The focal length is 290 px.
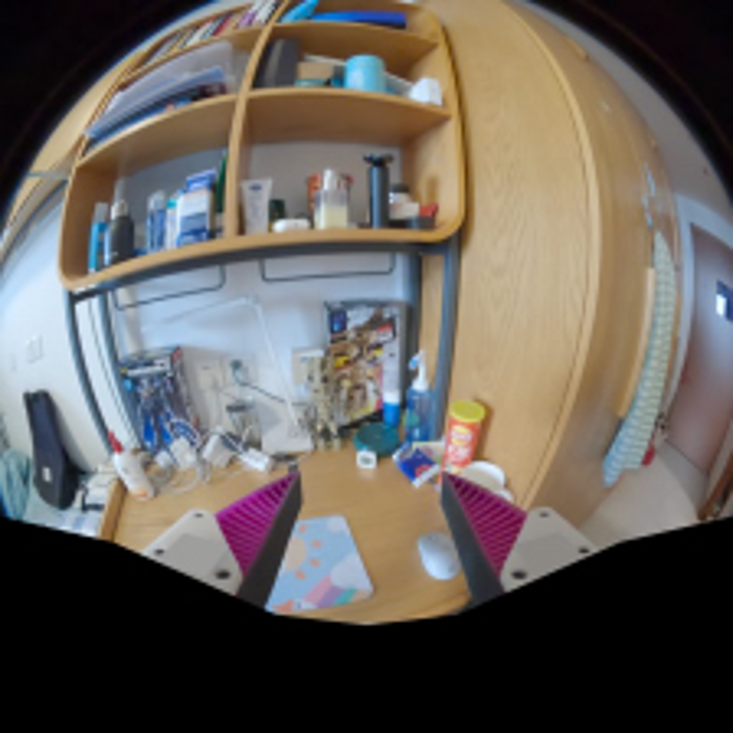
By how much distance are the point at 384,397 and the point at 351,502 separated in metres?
0.306

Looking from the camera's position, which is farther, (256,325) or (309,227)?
(256,325)

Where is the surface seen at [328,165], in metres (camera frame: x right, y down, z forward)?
(-0.098, -0.515, 0.599)

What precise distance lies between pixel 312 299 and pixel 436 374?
37.4cm

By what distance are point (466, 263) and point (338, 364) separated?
404mm

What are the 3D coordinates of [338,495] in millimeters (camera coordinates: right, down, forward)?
(-64, 295, 601)

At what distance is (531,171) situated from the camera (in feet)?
1.063

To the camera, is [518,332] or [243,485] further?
[243,485]

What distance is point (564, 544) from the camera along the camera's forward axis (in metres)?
0.063

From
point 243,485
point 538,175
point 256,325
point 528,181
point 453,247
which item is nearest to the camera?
point 538,175

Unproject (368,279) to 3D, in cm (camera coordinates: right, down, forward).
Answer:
(0.3, -23.4, 76.0)

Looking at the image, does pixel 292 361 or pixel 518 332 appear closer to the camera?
pixel 518 332

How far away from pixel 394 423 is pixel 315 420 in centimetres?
22.4

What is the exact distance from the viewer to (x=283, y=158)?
0.555 m

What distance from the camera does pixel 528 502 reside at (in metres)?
0.445

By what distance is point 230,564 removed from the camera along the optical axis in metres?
0.064

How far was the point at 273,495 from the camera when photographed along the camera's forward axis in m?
0.118

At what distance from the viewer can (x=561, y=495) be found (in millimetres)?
520

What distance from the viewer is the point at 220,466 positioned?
651mm

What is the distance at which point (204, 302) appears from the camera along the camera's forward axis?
2.124 ft

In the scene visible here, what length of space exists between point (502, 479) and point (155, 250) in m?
0.823

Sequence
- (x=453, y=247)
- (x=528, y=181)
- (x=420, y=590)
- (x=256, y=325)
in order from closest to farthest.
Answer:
(x=528, y=181) → (x=420, y=590) → (x=453, y=247) → (x=256, y=325)

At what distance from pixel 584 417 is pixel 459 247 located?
431mm
